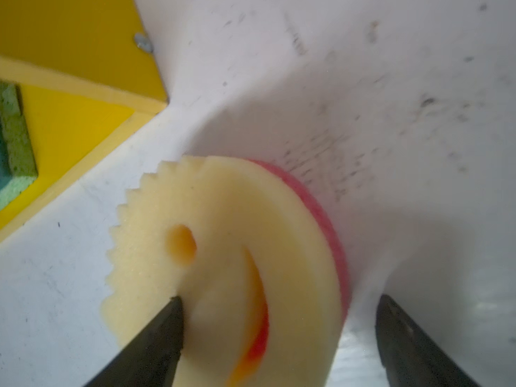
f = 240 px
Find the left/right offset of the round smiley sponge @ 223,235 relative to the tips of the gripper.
0.02 meters to the left, more or less.
